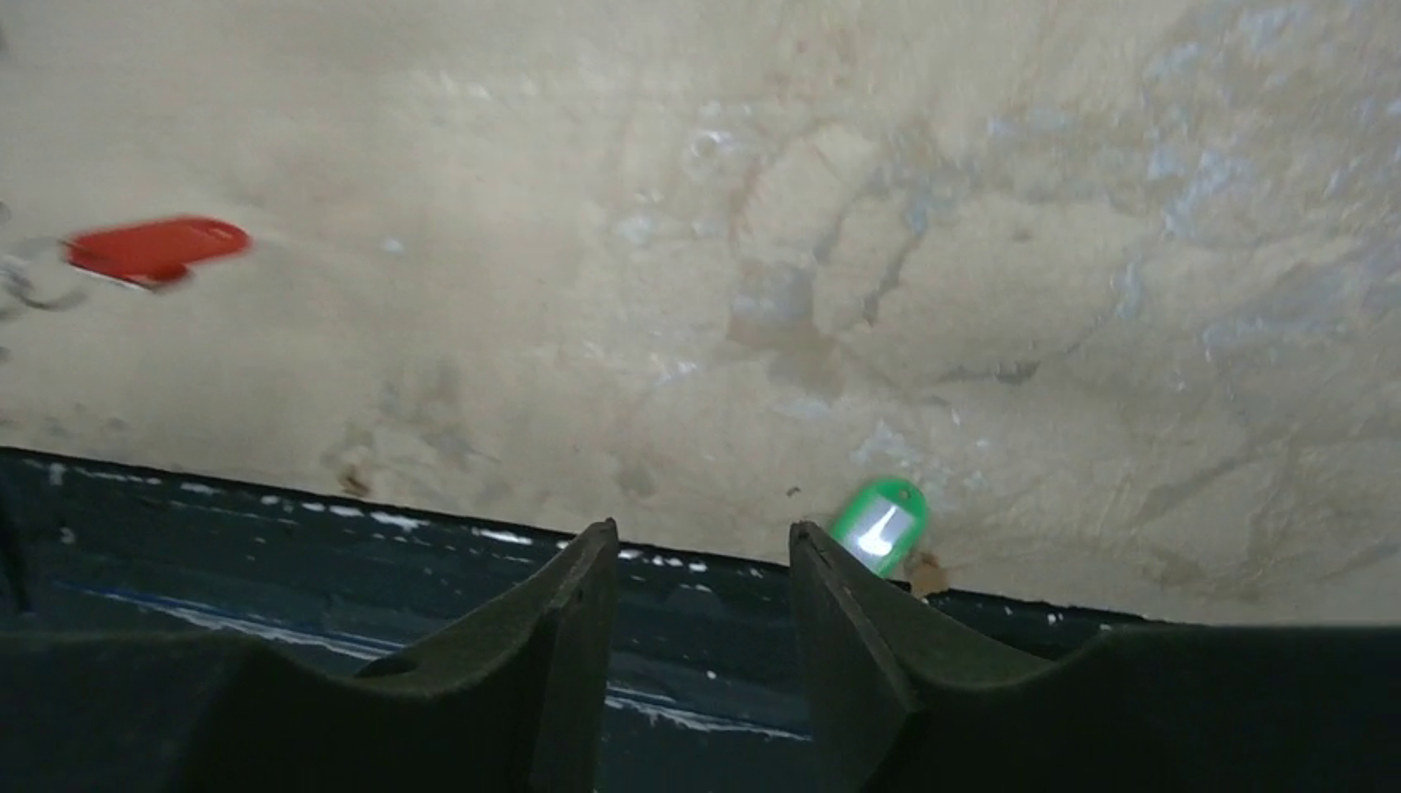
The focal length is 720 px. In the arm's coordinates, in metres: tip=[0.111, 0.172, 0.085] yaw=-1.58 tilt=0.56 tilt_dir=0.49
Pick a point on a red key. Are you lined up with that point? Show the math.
Red key: pixel (142, 255)
Spot straight below the gripper: (777, 417)
Error right in the picture: about -0.228 m
Error up in the picture: about 0.041 m
Picture right, in the arm's axes = (cos(yaw), sin(yaw)) = (cos(-1.58), sin(-1.58)) = (-0.009, -1.000)
Picture up, in the arm's axes = (-sin(yaw), cos(yaw)) = (1.000, -0.009)
Move = error right * picture right + error up * picture up = -0.228 * (-0.009, -1.000) + 0.041 * (1.000, -0.009) = (0.043, 0.228) m
New position = tip + move = (0.111, 0.172) + (0.043, 0.228) = (0.154, 0.400) m
Length of the move = sqrt(0.043^2 + 0.228^2) = 0.232 m
Lined up (within 0.02 m)? 0.232 >= 0.02, so no
